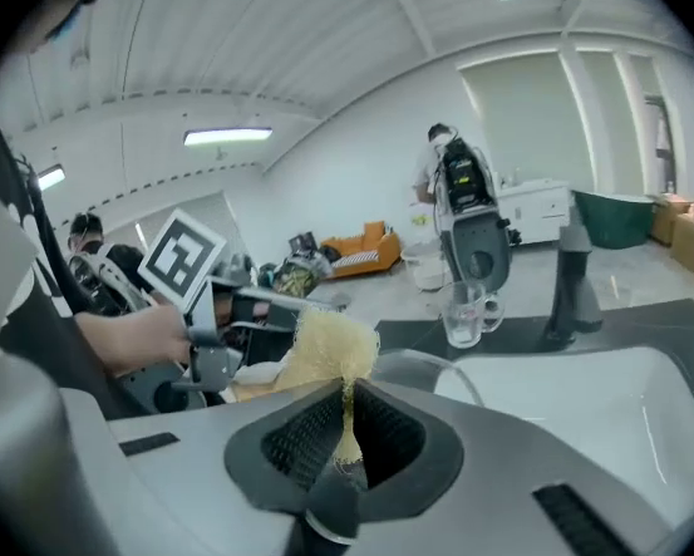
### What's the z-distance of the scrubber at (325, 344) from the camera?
0.12 m

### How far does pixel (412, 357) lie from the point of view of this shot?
0.32 m

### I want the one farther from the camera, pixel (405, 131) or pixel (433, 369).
Pixel (405, 131)

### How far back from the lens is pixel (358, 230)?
3.38 m

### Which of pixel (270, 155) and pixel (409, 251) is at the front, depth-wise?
Pixel (409, 251)

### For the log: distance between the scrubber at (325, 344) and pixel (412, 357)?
0.27 m

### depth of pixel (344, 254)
3.47 m

